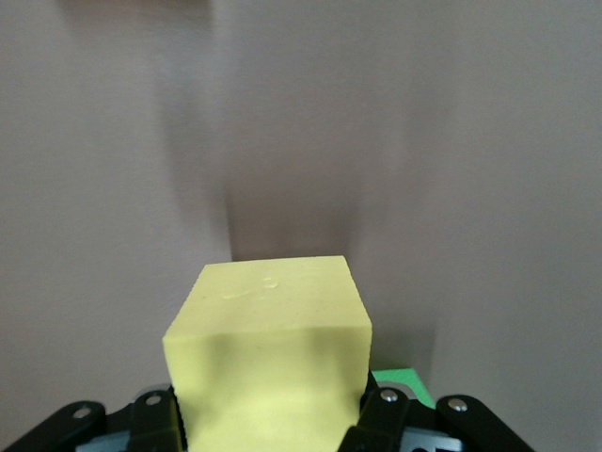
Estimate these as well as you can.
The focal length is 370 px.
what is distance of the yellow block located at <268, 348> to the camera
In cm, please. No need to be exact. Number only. 10
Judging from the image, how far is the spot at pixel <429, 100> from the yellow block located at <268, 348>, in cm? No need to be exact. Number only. 15
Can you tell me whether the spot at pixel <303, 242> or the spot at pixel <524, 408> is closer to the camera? spot at pixel <303, 242>
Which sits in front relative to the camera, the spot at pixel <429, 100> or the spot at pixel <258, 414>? spot at pixel <258, 414>
